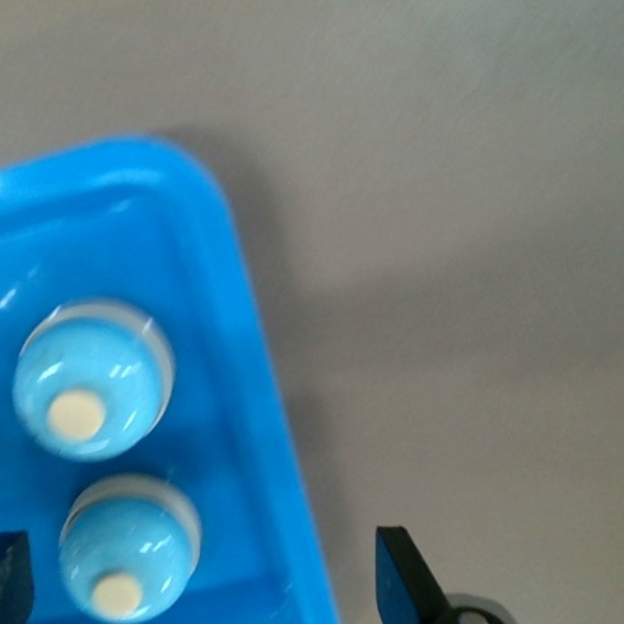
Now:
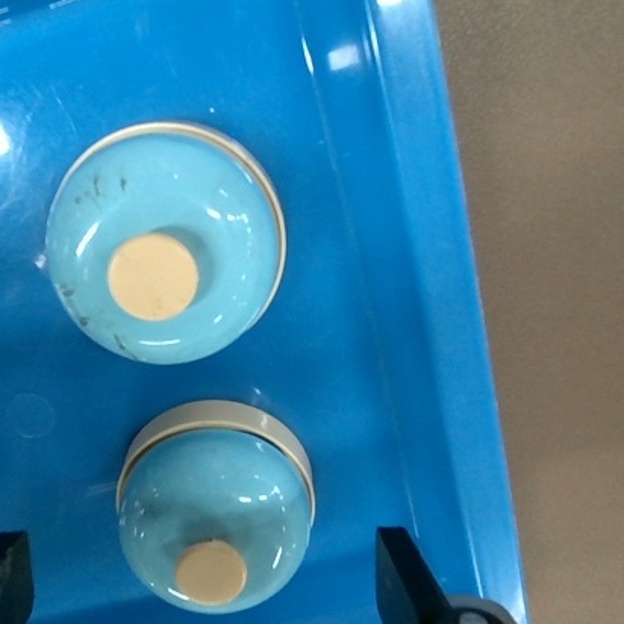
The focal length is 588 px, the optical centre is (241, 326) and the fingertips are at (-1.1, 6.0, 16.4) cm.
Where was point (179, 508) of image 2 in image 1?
[100, 550]
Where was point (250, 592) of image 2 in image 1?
[143, 608]
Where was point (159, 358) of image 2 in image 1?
[85, 459]
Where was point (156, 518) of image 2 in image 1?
[85, 557]
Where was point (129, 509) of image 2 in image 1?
[68, 549]
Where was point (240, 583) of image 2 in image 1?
[136, 602]
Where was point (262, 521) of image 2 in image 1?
[155, 559]
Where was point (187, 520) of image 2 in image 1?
[104, 558]
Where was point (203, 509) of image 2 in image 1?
[115, 551]
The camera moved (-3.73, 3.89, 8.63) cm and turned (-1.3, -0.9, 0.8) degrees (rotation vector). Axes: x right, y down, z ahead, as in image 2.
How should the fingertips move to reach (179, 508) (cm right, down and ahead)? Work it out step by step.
In image 1: (100, 550)
Lens distortion: small
With the camera's turn undone = (100, 550) rotated by (1.3, 0.9, -0.8) degrees = (114, 536)
Shift in x = 114 - 179 = -65 px
Pixels from centre = 114 - 241 = -127 px
Depth = (focal length × move right - pixels from centre × move ahead) / shift = (588 × (-3.73) - (-127) × 8.63) / (-65) = (-2193.24 - (-1096.01)) / (-65) = -1097.23 / (-65) = 16.9 cm
Right of the camera = (x - centre x) × depth / focal length = (179 - 241) × 16.9 / 588 = -1.8 cm
Down from the camera = (y - centre y) × depth / focal length = (508 - 326) × 16.9 / 588 = 5.2 cm
Offset = (right, down, depth) - fingertips = (-1.8, 5.2, 16.9) - (-1.1, 6.0, 16.4) = (-0.7, -0.8, 0.5) cm
Between the fingers? maybe
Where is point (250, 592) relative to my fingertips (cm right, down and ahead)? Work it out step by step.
In image 1: (143, 608)
Lens distortion: small
With the camera's turn undone = (143, 608) rotated by (1.3, 0.9, -0.8) degrees = (157, 592)
Shift in x = 157 - 250 = -93 px
Pixels from centre = 157 - 241 = -84 px
Depth = (focal length × move right - pixels from centre × move ahead) / shift = (588 × (-3.73) - (-84) × 8.63) / (-93) = (-2193.24 - (-724.92)) / (-93) = -1468.32 / (-93) = 15.8 cm
Right of the camera = (x - centre x) × depth / focal length = (250 - 241) × 15.8 / 588 = 0.2 cm
Down from the camera = (y - centre y) × depth / focal length = (592 - 326) × 15.8 / 588 = 7.1 cm
Offset = (right, down, depth) - fingertips = (0.2, 7.1, 15.8) - (-1.1, 6.0, 16.4) = (1.3, 1.1, -0.6) cm
Between the fingers? maybe
